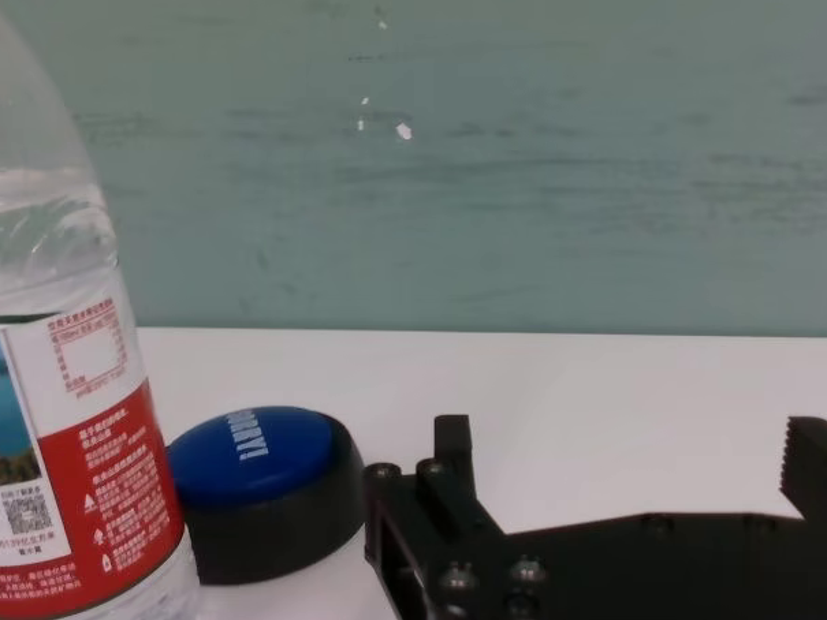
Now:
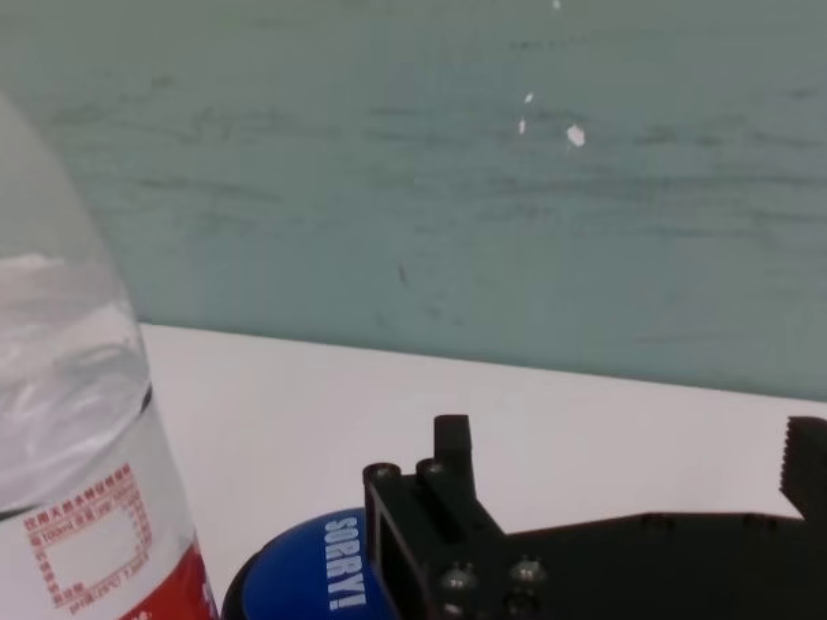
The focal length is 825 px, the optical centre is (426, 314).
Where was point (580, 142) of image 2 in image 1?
[407, 137]
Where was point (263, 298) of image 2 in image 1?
[125, 290]
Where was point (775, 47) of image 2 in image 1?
[548, 60]
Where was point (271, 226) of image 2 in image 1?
[133, 221]
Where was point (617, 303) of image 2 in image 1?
[443, 269]
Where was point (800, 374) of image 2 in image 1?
[583, 315]
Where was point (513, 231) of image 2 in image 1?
[356, 213]
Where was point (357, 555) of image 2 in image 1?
[257, 427]
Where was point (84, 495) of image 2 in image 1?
[87, 309]
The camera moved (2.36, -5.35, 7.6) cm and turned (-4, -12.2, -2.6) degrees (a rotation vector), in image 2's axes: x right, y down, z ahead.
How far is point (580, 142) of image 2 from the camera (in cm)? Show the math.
In image 1: (407, 137)
Lens distortion: small
Corrected for the turn = (407, 137) rotated by (4, 12.2, 2.6) degrees = (596, 75)
Parallax in y = 75 - 142 = -67 px
Pixels from centre = 75 - 314 = -239 px
Depth = (focal length · move down - pixels from centre · move ahead) / parallax = (825 · (-5.35) - (-239) · 7.6) / (-67) = (-4413.75 - (-1816.4)) / (-67) = -2597.35 / (-67) = 38.8 cm
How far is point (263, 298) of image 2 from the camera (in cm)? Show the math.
In image 1: (125, 290)
Lens distortion: small
Corrected for the turn = (125, 290) rotated by (4, 12.2, 2.6) degrees = (314, 226)
Parallax in y = 226 - 298 = -72 px
Pixels from centre = 226 - 314 = -88 px
Depth = (focal length · move down - pixels from centre · move ahead) / parallax = (825 · (-5.35) - (-88) · 7.6) / (-72) = (-4413.75 - (-668.8)) / (-72) = -3744.95 / (-72) = 52.0 cm
